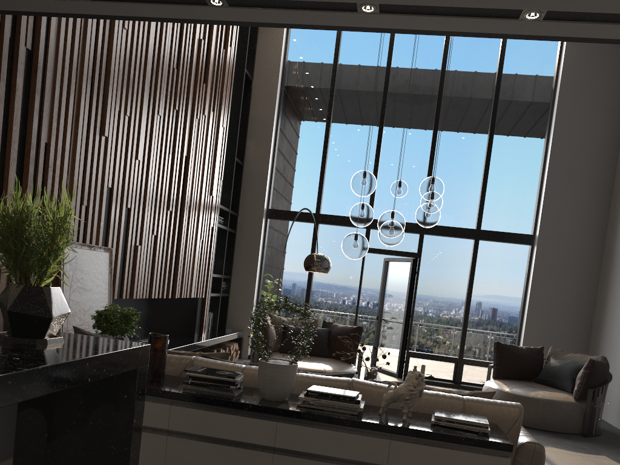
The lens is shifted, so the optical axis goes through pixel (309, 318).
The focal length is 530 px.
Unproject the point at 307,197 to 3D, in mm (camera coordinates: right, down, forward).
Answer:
(-35, -2021, 8802)

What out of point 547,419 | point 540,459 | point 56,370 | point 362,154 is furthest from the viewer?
point 362,154

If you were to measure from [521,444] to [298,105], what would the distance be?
7305 mm

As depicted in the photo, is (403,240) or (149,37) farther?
(403,240)

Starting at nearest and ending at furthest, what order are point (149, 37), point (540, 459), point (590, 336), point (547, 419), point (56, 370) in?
point (56, 370) → point (540, 459) → point (149, 37) → point (547, 419) → point (590, 336)

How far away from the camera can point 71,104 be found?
3.84m

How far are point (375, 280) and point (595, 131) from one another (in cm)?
1811

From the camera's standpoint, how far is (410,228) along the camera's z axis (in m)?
8.47

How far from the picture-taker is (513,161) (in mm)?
8295

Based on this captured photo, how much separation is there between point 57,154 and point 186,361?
184cm

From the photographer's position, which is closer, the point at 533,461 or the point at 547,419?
the point at 533,461

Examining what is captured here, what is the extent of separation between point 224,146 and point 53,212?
647 centimetres

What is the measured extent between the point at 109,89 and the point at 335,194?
4906mm

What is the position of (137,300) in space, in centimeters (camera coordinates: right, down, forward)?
(-203, -22, 625)

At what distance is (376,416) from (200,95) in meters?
4.84

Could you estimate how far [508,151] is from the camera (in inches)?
327

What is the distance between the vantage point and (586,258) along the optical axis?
794 cm

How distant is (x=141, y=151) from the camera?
4971mm

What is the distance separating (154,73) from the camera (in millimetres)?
5004

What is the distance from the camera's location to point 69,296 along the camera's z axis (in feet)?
13.2

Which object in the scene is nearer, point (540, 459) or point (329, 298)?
point (540, 459)

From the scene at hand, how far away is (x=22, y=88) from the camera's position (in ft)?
11.1

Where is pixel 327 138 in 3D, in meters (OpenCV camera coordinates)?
(0.29, -2.92, 8.60)
